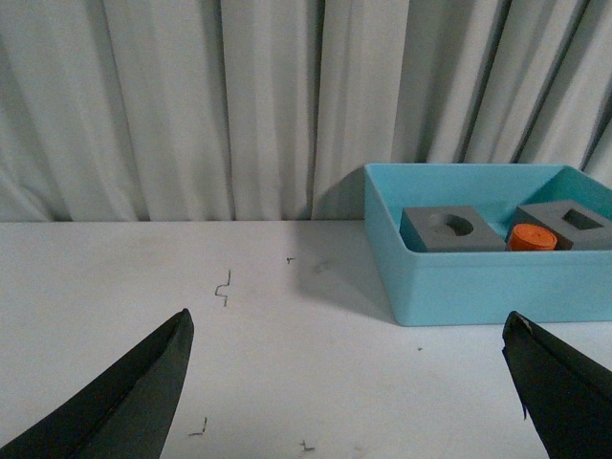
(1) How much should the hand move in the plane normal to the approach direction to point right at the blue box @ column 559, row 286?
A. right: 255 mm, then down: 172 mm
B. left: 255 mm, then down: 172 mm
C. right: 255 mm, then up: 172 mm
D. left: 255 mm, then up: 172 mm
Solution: A. right: 255 mm, then down: 172 mm
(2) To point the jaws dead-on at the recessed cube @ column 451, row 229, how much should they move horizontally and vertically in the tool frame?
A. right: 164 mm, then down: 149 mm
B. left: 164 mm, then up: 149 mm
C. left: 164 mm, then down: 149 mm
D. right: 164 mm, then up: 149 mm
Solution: A. right: 164 mm, then down: 149 mm
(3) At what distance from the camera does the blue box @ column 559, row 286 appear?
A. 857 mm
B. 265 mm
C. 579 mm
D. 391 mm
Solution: D. 391 mm
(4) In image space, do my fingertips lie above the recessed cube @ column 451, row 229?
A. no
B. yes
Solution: A. no
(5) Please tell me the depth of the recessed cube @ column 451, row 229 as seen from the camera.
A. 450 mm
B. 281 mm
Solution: A. 450 mm
